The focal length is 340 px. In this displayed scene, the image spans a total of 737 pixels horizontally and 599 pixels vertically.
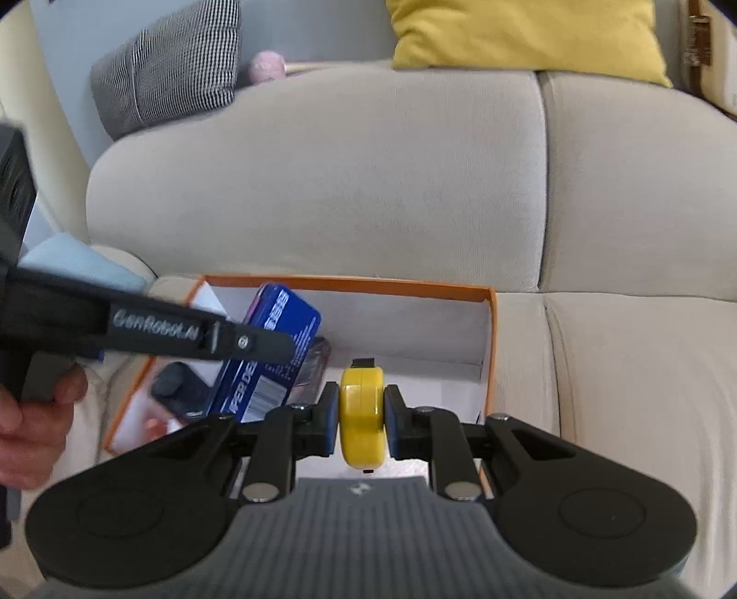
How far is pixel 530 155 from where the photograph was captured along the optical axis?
0.324 meters

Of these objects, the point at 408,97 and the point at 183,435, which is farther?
the point at 408,97

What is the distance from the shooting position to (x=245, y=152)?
43.1cm

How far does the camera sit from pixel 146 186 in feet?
1.649

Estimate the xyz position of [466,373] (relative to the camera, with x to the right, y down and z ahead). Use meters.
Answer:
(0.117, 0.059, 0.343)

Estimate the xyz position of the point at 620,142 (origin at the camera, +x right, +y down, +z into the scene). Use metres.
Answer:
(0.309, -0.203, 0.272)

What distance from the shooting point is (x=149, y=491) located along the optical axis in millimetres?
50

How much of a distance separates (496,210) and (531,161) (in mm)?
75

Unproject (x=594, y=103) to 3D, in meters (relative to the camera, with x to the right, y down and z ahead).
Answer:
(0.282, -0.250, 0.272)

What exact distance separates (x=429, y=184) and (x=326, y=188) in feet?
0.432

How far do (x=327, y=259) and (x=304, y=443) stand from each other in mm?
400

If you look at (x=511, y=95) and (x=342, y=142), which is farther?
(x=342, y=142)

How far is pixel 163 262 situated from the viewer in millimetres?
582

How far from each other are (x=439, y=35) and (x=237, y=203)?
0.363 meters

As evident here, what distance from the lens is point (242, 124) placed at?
0.418 m

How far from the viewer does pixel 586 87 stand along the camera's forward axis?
0.265 m

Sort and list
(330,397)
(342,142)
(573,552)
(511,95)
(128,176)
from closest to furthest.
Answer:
1. (573,552)
2. (330,397)
3. (511,95)
4. (342,142)
5. (128,176)

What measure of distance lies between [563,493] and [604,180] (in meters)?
0.403

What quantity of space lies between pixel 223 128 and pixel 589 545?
55.3cm

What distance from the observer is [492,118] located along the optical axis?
321 millimetres

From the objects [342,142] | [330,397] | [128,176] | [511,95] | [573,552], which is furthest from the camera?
[128,176]

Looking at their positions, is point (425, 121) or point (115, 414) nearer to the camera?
point (425, 121)

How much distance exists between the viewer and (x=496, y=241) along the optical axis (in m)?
0.384
